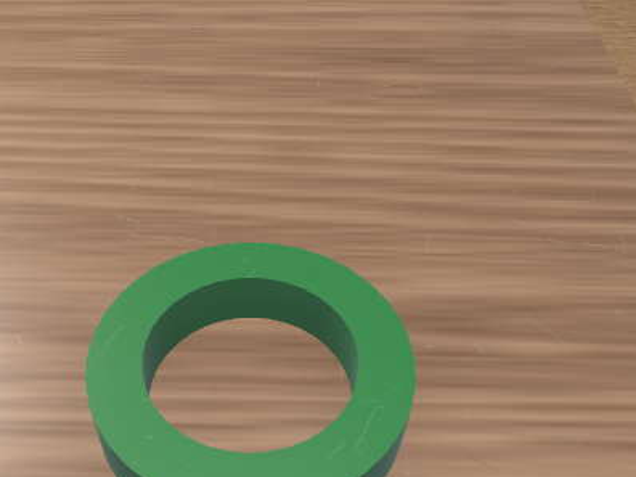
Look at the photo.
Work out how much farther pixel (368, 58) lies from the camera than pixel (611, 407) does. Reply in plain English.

Roughly 16.6 cm farther from the camera.

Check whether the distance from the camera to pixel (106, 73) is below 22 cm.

No

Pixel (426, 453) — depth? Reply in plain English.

26.4 cm from the camera.

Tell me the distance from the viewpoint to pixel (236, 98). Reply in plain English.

41.5 cm or so.

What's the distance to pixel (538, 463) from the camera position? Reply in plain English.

Somewhere near 26.5 cm.

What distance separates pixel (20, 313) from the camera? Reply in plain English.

Its depth is about 29.7 cm.

